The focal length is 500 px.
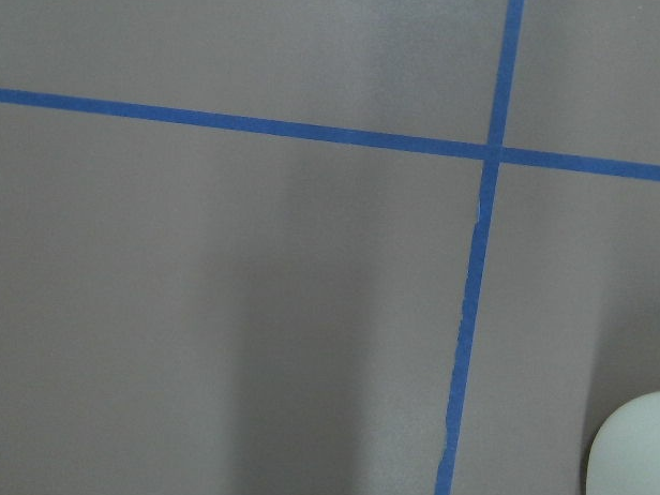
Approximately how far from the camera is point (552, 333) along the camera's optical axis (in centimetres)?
31.9

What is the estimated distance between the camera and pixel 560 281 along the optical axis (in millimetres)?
318

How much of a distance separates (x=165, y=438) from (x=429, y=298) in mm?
209

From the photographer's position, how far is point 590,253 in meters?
0.32

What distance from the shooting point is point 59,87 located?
360mm

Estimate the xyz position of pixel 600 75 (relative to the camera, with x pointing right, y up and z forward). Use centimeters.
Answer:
(17.4, 11.1, 31.4)

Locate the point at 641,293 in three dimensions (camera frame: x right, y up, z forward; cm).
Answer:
(19.8, -2.9, 31.2)

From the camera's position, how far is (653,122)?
0.31 metres

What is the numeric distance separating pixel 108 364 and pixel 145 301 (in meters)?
0.05

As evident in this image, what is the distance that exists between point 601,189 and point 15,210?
40.7 centimetres

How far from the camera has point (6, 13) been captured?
365 mm

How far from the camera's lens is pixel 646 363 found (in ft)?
1.02

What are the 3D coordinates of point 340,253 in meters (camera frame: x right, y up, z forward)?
(0.007, -0.004, 0.336)

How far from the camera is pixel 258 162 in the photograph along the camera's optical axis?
0.34 meters

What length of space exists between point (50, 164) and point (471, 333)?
0.32 m

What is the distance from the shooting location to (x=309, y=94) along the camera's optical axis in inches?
13.29

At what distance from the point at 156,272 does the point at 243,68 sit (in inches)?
6.11

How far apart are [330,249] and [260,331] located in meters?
0.07

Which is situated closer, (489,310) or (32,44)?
(489,310)

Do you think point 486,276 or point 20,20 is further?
point 20,20

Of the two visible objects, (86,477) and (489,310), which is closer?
(489,310)
